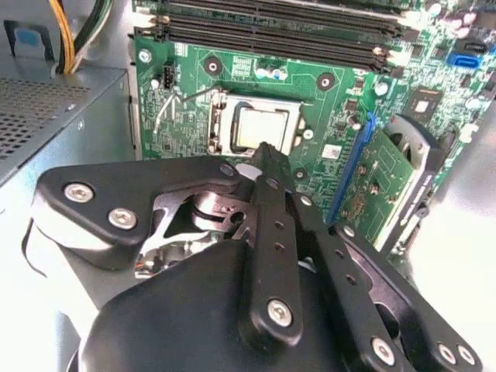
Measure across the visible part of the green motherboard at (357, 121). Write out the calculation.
True size ~ 24.3 cm
Edge pixels: (140, 120), (478, 122)
Size in pixels = sqrt((478 - 140)**2 + (122 - 120)**2) = 338 px
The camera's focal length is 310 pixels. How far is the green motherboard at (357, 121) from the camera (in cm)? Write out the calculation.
Distance from the camera = focal length * true size / size in pixels = 310 * 24.3 / 338 = 22.3 cm
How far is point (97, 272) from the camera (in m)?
0.070
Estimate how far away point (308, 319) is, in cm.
7.6
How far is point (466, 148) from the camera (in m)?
0.233
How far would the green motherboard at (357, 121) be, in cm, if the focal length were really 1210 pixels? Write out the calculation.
Distance from the camera = focal length * true size / size in pixels = 1210 * 24.3 / 338 = 87.0 cm
